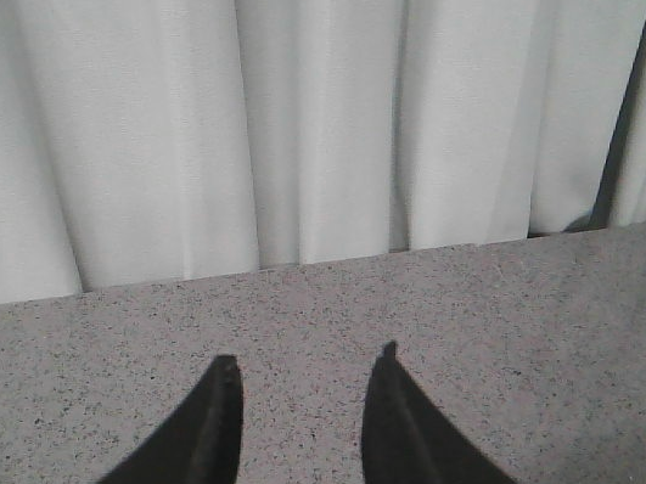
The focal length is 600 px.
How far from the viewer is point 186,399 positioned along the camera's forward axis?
9.3cm

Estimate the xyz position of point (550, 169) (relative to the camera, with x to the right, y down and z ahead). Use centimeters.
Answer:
(23.8, -7.6, 63.7)

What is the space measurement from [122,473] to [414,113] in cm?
49.8

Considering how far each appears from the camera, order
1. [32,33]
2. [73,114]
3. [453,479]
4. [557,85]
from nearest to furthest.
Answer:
[453,479] → [32,33] → [73,114] → [557,85]

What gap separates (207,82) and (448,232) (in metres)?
0.29

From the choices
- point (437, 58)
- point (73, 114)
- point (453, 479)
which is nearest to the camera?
point (453, 479)

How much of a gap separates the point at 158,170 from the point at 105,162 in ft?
0.14

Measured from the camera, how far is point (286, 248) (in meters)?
0.58

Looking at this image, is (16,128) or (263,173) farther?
(263,173)

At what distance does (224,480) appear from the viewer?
0.09 meters

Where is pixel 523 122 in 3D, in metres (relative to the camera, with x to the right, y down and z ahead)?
(0.179, -0.107, 0.540)

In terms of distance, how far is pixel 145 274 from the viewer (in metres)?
0.56

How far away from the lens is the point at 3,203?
457 mm

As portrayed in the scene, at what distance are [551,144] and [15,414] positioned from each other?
1.758 ft

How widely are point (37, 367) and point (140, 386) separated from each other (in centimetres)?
8.2

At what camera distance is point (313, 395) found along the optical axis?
447 millimetres

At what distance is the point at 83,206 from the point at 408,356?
0.986 ft

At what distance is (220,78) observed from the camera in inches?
17.40

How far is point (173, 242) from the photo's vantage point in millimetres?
546

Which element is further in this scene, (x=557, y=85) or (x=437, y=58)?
(x=557, y=85)

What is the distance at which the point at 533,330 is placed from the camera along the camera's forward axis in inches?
20.40

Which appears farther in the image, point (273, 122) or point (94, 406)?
point (273, 122)

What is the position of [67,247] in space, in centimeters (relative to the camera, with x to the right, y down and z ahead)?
(-21.7, 0.5, 50.6)
